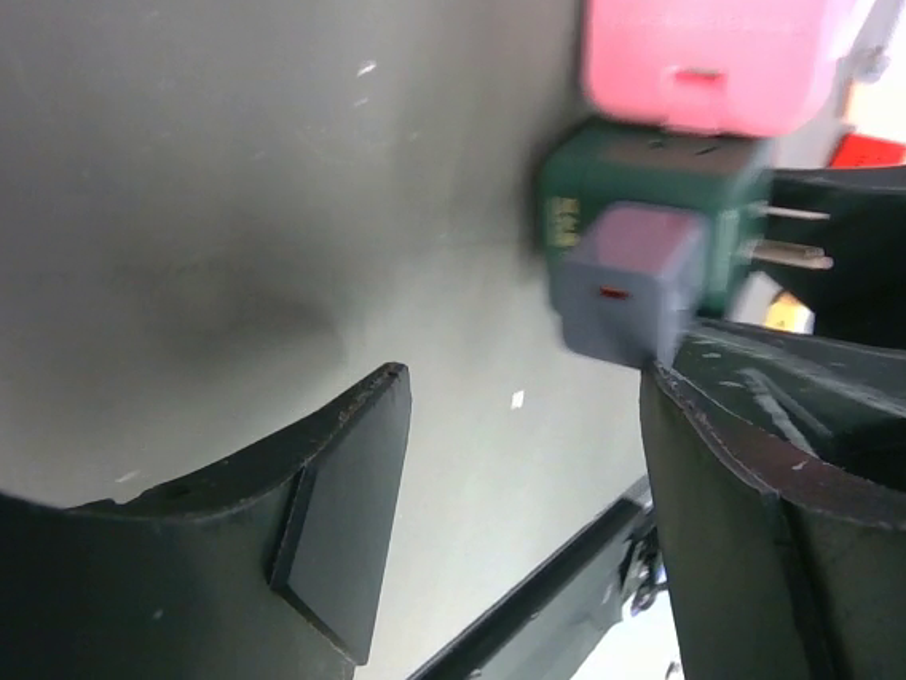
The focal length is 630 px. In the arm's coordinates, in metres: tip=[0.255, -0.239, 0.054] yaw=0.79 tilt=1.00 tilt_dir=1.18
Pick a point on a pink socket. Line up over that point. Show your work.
Pink socket: pixel (721, 10)
Spot straight below the gripper: (405, 327)
Offset right in the image ~ 0.072 m
Offset up in the image ~ 0.075 m
Image right, in the arm's axes = (cos(yaw), sin(yaw)) = (cos(0.79), sin(0.79)) = (0.704, 0.710)
Image up, in the arm's axes = (-sin(yaw), cos(yaw)) = (-0.710, 0.704)
Move = offset right * image right + offset up * image up = 0.072 * (0.704, 0.710) + 0.075 * (-0.710, 0.704) = (-0.003, 0.104) m
Goal = tip + move = (0.255, -0.239) + (-0.003, 0.104) = (0.252, -0.135) m
Distance to move = sqrt((-0.003)**2 + 0.104**2) = 0.104 m
Lined up to begin with (within 0.02 m)? 0.104 >= 0.02, so no
